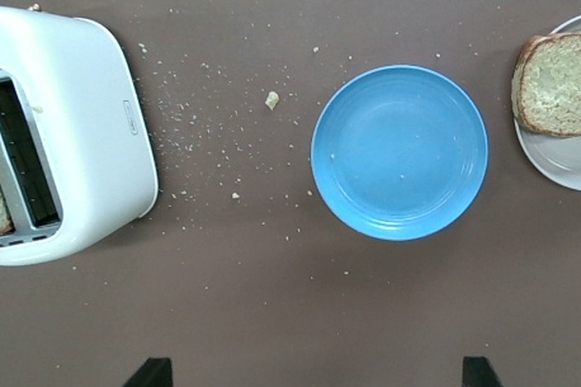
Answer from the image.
lateral and vertical fingertip move to the blue plate at pixel (398,156)	6.5 centimeters to the right and 5.5 centimeters up.
tip-to-toaster at pixel (43,80) offset	24.4 centimeters to the left, 12.4 centimeters up and 25.0 centimeters forward.
